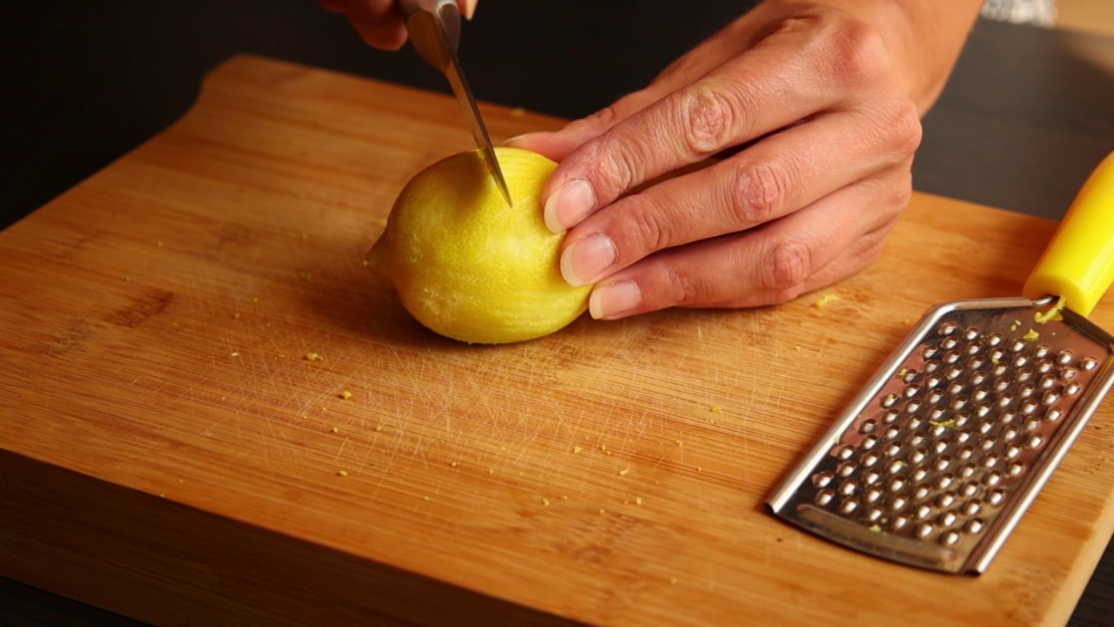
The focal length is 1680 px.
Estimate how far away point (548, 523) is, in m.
0.464
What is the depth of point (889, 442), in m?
0.480
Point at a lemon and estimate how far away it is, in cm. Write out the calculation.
Pixel: (477, 252)
Opposite edges: (410, 181), (553, 330)
Span in the image = √((553 - 410)² + (330 - 181)²) = 207 px
True span ≈ 6.3 cm
Depth = focal length · true span / span in the image = 1680 · 6.3 / 207 = 51.1 cm
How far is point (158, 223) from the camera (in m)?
0.605
